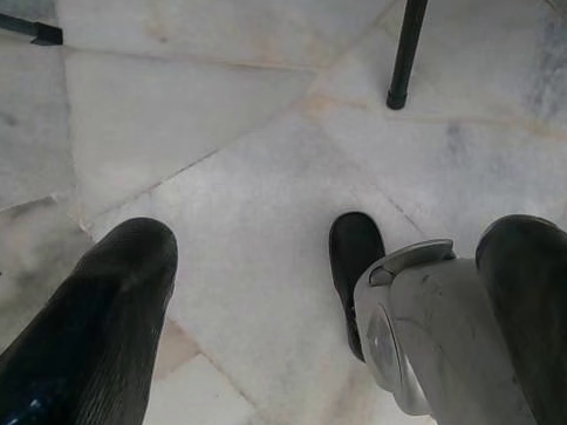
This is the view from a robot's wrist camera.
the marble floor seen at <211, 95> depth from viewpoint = 61.5 centimeters
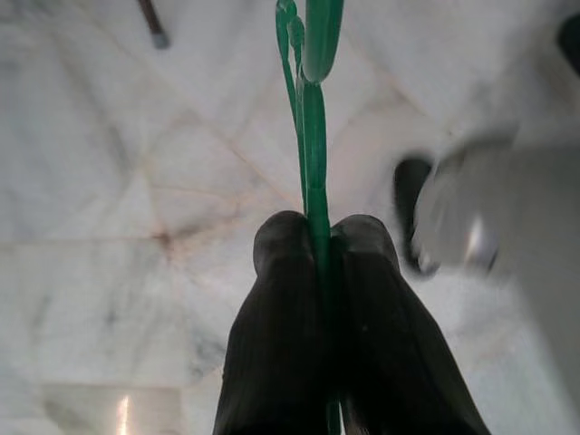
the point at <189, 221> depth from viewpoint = 67.6 centimeters
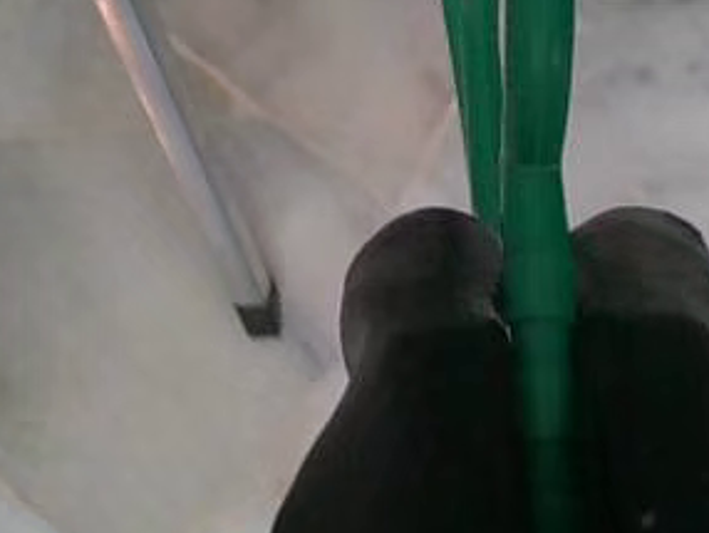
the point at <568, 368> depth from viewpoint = 7.2 centimeters
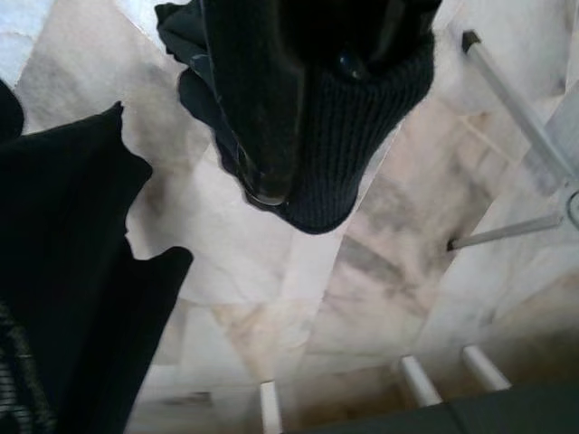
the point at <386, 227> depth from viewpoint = 84.8 centimeters
